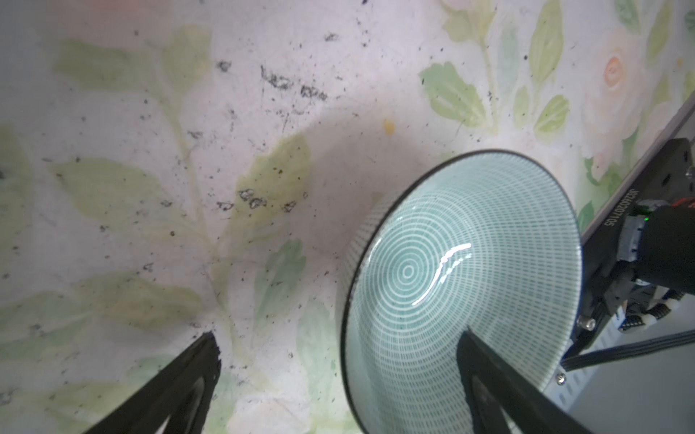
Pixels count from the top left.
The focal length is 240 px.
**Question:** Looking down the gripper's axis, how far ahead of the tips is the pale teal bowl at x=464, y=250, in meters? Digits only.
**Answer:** 0.048

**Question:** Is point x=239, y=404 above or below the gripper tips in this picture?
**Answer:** below

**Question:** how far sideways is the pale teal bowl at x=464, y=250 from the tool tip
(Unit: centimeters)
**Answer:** right 7.0

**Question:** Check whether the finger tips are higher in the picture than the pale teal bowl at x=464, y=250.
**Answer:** no

